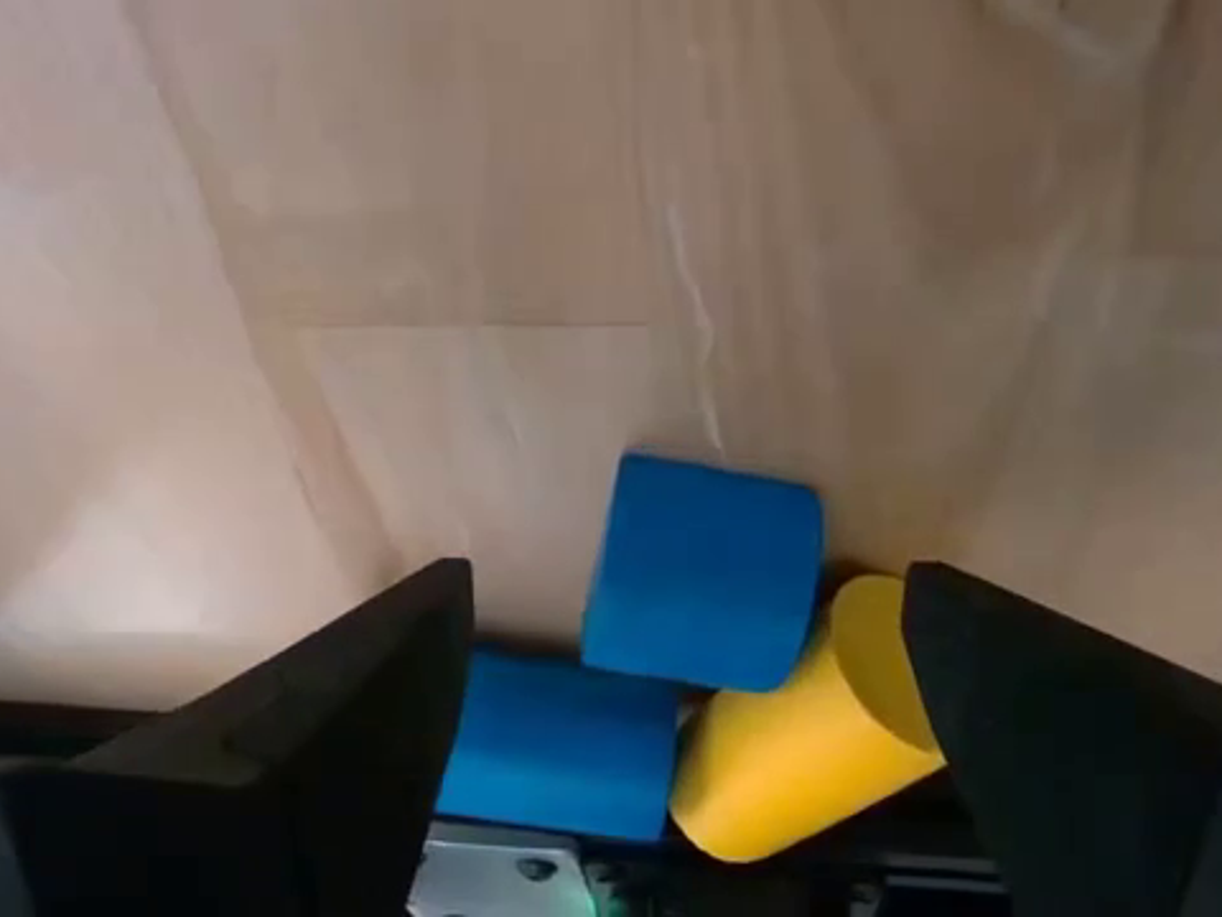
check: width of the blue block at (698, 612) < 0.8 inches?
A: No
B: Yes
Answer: A
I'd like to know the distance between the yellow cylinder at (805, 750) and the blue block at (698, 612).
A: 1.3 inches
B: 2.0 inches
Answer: A
